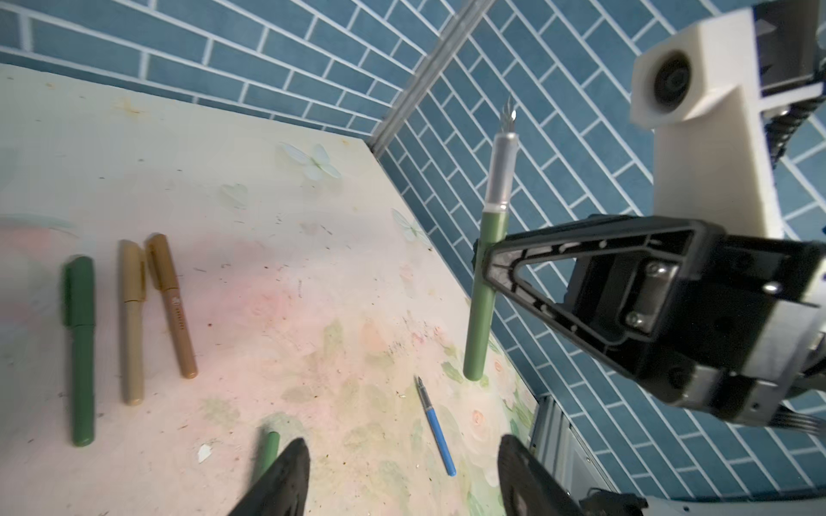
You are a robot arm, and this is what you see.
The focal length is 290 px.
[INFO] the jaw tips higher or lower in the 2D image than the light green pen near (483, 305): lower
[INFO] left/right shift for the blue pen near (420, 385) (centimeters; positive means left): -3.0
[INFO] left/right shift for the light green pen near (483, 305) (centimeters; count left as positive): -3.8
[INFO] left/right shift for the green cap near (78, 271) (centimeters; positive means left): 26.0
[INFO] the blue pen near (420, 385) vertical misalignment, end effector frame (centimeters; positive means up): -23.0
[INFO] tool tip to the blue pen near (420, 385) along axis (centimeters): 25.4
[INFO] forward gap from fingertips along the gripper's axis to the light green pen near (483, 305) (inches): 2.0
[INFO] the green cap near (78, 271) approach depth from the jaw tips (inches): 6.1
